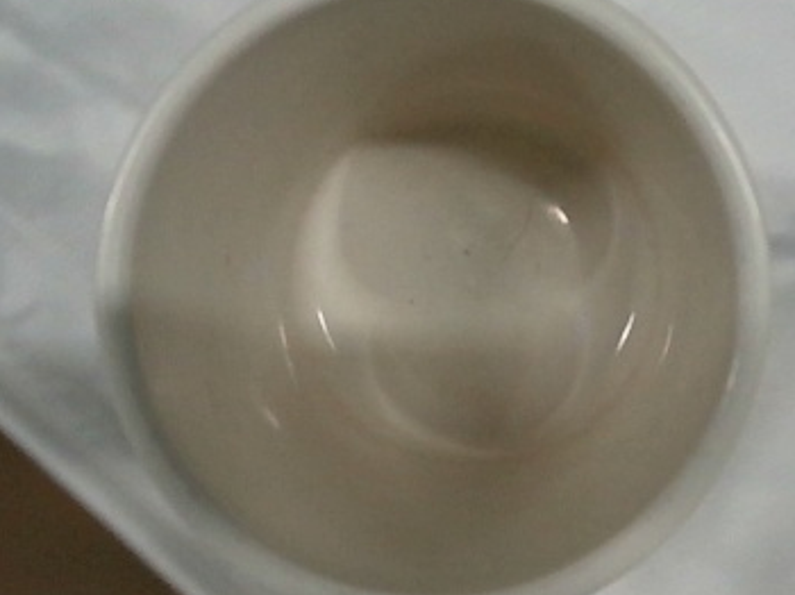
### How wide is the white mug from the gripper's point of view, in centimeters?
My estimate is 11.0 cm.

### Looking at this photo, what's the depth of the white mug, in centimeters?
It's roughly 17.5 cm from the lens.

